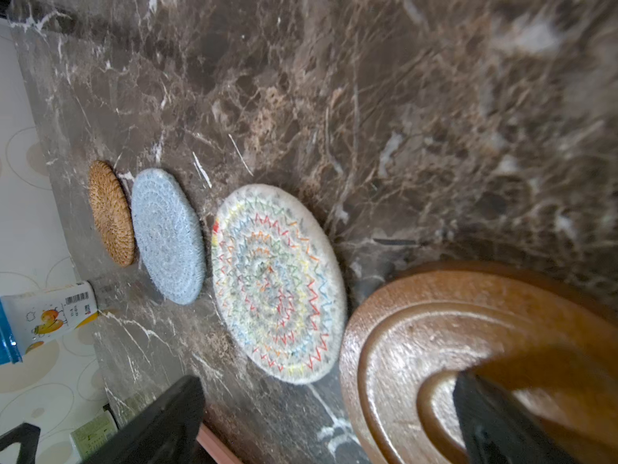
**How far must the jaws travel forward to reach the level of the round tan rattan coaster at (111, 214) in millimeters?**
199

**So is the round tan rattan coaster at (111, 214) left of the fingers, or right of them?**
left

